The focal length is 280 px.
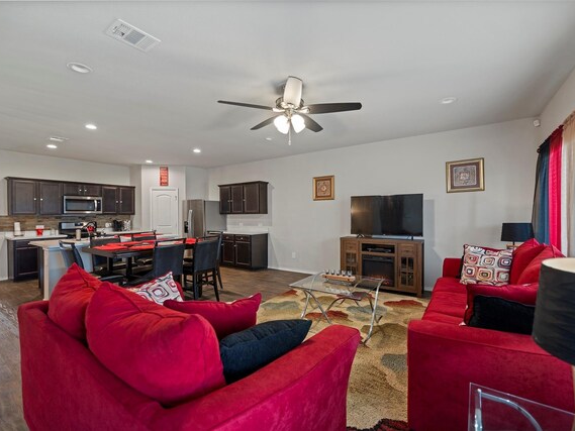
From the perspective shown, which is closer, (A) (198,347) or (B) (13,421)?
(A) (198,347)

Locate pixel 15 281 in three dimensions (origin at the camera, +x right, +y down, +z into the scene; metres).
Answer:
(-5.20, 1.26, 5.54)

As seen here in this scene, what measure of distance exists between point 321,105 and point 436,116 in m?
2.04

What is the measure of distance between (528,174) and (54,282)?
23.3ft

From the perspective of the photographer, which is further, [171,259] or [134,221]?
[134,221]

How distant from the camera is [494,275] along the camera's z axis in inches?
113

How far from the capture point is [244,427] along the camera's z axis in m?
0.78

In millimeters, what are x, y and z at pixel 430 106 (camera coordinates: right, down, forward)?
(1753, -1332, 3446)

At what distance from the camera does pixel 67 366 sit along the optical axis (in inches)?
44.9

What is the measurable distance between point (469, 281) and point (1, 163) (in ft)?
26.9

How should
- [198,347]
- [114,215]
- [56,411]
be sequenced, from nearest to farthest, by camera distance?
[198,347], [56,411], [114,215]

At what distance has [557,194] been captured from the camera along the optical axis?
9.66 feet

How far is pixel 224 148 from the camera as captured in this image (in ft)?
18.5

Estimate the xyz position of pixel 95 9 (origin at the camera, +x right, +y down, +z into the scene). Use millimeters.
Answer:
(-1215, -1306, 1823)

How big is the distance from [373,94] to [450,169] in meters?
2.24

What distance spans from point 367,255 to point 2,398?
14.4ft

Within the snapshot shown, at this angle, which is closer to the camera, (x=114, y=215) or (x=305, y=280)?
(x=305, y=280)

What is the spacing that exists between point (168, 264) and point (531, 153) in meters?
5.15

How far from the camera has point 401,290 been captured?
446 cm

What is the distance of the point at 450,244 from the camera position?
4.52 metres

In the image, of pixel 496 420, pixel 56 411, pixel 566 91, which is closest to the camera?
pixel 496 420

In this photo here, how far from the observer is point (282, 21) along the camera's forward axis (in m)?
1.94

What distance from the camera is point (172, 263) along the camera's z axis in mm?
3699
